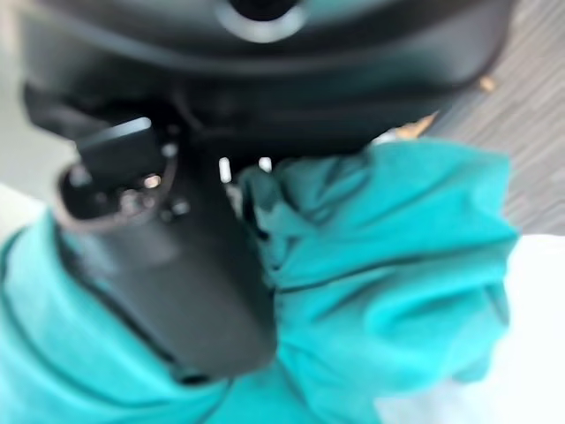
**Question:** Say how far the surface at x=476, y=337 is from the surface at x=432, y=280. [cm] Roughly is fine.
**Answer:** The distance separating the surface at x=476, y=337 and the surface at x=432, y=280 is roughly 3 cm.

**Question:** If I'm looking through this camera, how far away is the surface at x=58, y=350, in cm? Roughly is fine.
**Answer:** The range from the camera to the surface at x=58, y=350 is 9 cm.

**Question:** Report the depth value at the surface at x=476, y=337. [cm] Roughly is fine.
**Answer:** The surface at x=476, y=337 has a depth from the camera of 10 cm.

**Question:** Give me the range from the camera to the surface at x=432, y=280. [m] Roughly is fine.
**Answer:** From the viewpoint of this photo, the surface at x=432, y=280 is 0.09 m away.

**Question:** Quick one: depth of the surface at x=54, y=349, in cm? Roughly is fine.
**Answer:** In camera coordinates, the surface at x=54, y=349 has a depth of 9 cm.

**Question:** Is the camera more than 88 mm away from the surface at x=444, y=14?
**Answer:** No.

